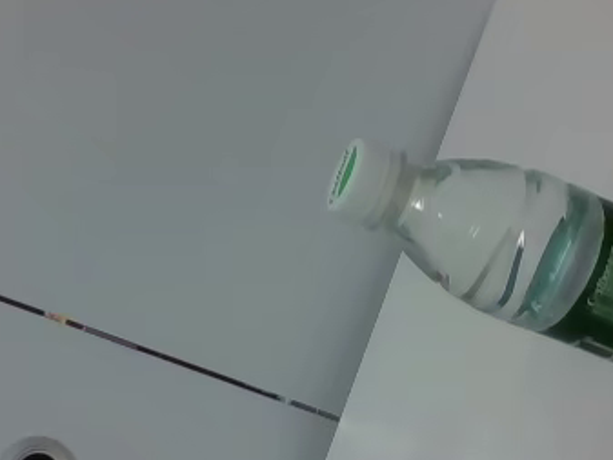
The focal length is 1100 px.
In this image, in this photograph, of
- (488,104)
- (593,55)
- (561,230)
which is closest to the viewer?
(561,230)

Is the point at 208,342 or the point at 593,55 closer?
the point at 593,55

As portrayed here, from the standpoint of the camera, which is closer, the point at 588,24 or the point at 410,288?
the point at 588,24

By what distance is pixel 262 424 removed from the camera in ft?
2.865

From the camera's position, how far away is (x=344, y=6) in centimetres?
86.6

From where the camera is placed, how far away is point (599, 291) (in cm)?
41.9

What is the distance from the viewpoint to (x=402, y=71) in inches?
34.69

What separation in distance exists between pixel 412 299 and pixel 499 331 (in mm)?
159

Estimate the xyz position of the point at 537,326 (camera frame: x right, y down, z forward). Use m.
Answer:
(0.090, 0.038, 0.435)

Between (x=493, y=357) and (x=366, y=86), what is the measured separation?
297 millimetres

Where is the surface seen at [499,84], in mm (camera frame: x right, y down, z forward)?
(140, -106, 815)

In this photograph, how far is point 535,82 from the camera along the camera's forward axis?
2.461ft

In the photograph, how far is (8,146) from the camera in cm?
81.2

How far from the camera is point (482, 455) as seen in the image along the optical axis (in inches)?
24.39

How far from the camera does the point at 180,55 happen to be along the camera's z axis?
83.8 centimetres

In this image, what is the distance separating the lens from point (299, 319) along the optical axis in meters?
0.875

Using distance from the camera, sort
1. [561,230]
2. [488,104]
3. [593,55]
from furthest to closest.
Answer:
[488,104]
[593,55]
[561,230]

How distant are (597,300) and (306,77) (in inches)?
18.85

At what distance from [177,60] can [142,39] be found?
0.030 meters

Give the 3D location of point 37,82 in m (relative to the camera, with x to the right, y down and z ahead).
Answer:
(-0.200, -0.110, 0.814)

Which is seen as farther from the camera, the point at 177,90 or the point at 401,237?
the point at 177,90

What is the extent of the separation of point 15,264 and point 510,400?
39.5 cm

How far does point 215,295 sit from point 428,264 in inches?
17.41
